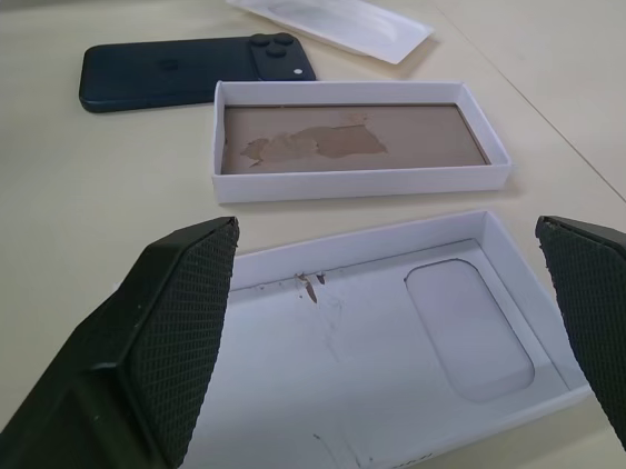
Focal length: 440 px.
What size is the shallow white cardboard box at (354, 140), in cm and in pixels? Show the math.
Real span ≈ 18.0 cm
Endpoints: (212, 142), (498, 139)
Span in the image = sqrt((498 - 212)^2 + (142 - 139)^2) = 286 px
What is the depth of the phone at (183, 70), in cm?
31.3
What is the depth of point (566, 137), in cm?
31.4
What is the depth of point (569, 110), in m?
0.339
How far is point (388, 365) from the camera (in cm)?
19.1
